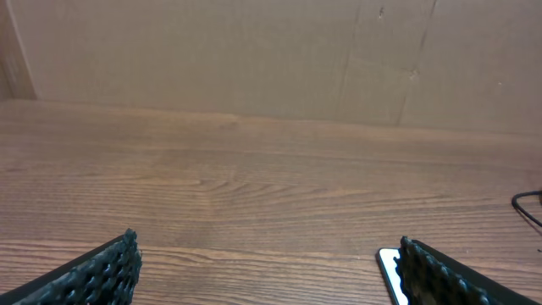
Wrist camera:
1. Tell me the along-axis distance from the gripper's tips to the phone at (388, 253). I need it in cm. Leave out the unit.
15.3
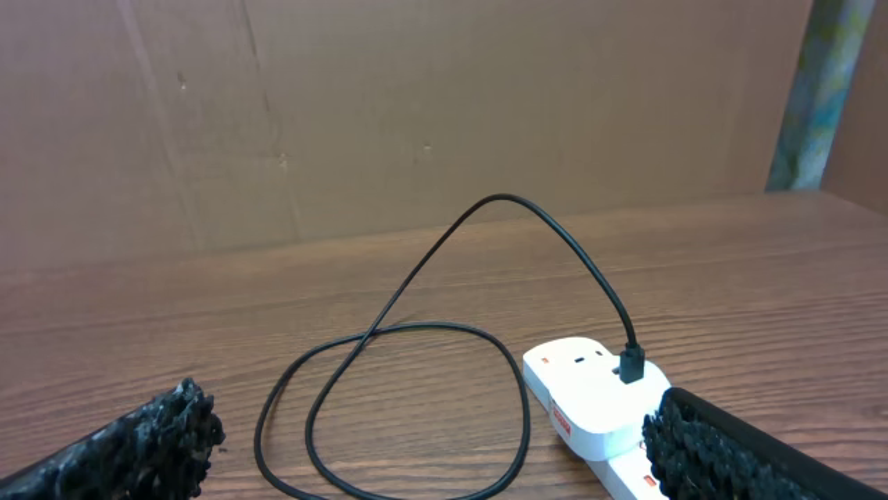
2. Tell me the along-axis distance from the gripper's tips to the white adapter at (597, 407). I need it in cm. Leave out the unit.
13.4
